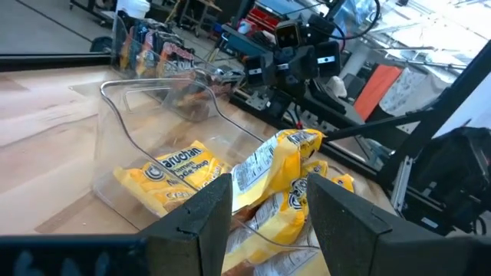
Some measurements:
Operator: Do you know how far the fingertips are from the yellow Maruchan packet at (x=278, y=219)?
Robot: 3 in
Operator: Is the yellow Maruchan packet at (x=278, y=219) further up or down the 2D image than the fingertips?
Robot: down
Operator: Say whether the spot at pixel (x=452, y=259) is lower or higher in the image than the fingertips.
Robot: lower
